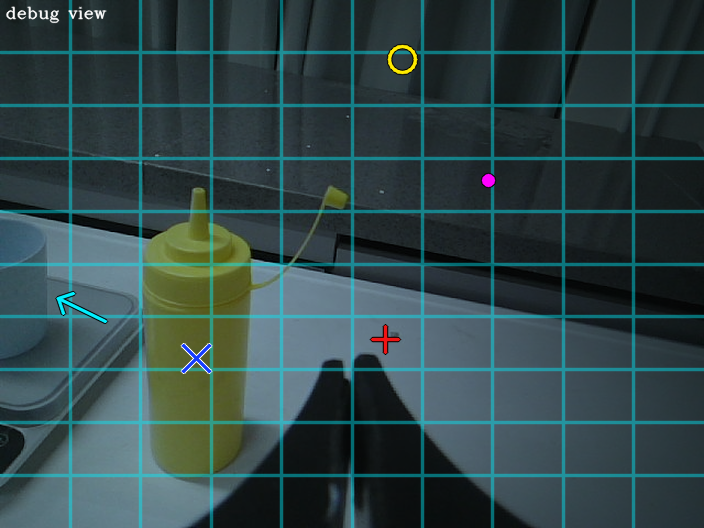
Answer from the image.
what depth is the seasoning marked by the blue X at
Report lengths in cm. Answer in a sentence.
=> The camera is separated from the seasoning marked by the blue X by 32.0 cm.
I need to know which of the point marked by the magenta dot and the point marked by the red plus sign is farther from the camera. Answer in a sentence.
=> When the point marked by the magenta dot and the point marked by the red plus sign are compared by camera distance, the farther is the point marked by the magenta dot.
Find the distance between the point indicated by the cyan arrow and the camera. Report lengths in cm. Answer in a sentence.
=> In camera coordinates, the point indicated by the cyan arrow has a depth of 46.5 cm.
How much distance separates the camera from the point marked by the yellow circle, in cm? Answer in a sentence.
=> The point marked by the yellow circle appears at a camera distance of 110.1 cm.
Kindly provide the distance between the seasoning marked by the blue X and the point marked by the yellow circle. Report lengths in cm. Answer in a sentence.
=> The Euclidean distance from the seasoning marked by the blue X to the point marked by the yellow circle measures 92.2 cm.
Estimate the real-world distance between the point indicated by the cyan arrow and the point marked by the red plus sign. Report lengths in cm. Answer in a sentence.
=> The point indicated by the cyan arrow and the point marked by the red plus sign are 29.5 cm apart.
